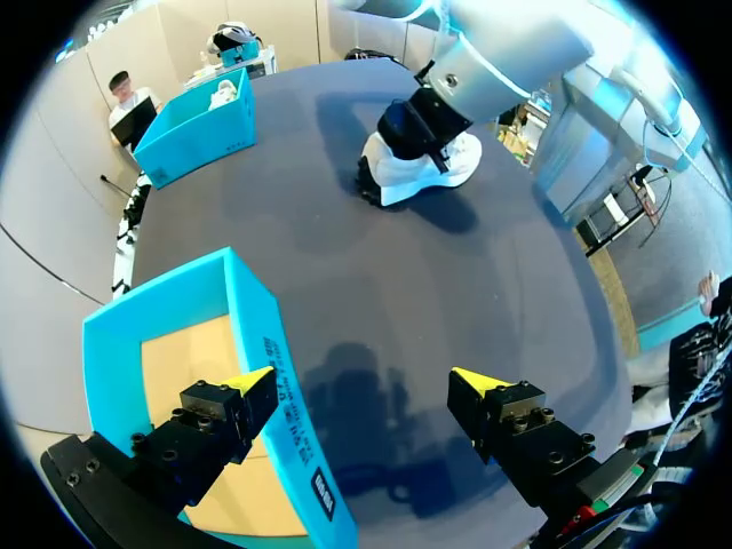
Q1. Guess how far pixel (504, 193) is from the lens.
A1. 43.6 centimeters from the camera.

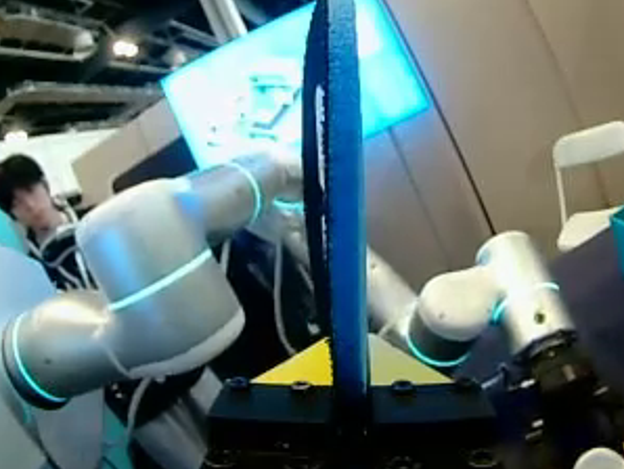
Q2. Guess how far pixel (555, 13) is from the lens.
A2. 172.9 centimeters from the camera.

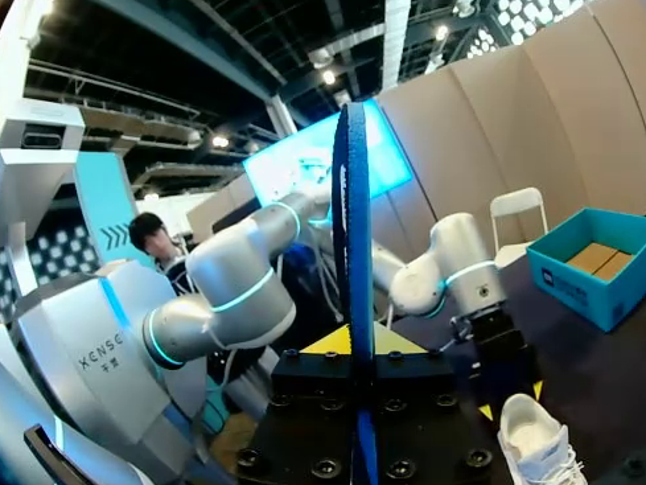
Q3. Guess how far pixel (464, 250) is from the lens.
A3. 43.2 centimeters from the camera.

